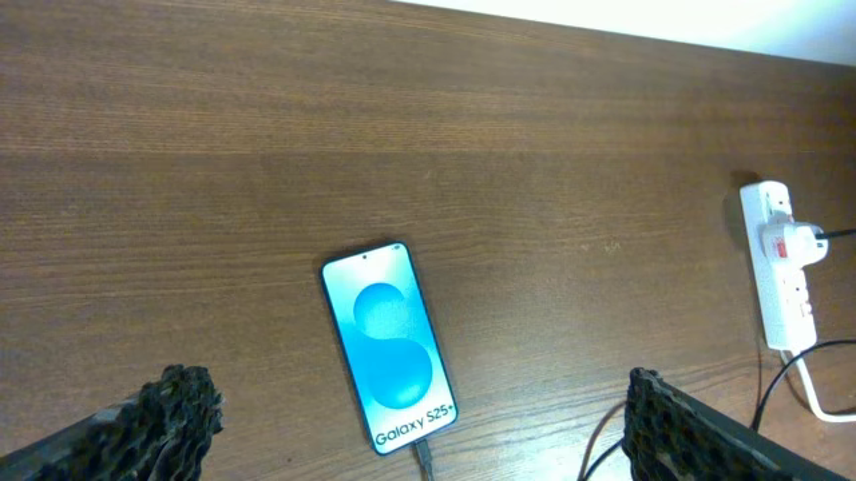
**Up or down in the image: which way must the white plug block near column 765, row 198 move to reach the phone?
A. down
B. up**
A. down

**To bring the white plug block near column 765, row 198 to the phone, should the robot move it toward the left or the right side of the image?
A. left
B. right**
A. left

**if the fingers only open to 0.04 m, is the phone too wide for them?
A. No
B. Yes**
B. Yes

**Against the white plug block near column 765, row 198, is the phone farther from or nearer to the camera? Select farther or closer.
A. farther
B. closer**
B. closer

